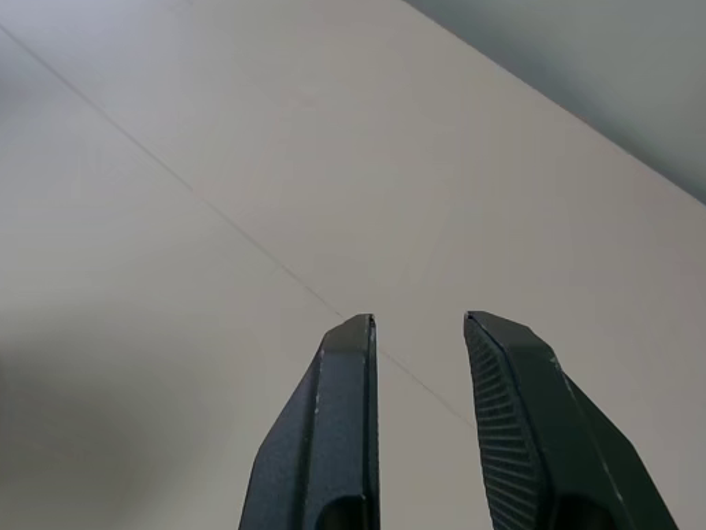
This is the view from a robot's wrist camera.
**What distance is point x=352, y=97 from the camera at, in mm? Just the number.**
422

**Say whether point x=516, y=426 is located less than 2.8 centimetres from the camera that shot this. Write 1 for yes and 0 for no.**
0

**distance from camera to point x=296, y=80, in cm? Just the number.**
41.9

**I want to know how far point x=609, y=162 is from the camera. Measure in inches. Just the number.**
17.8

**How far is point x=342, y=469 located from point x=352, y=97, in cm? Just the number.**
39.1

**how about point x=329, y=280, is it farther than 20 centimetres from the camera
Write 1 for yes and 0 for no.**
1

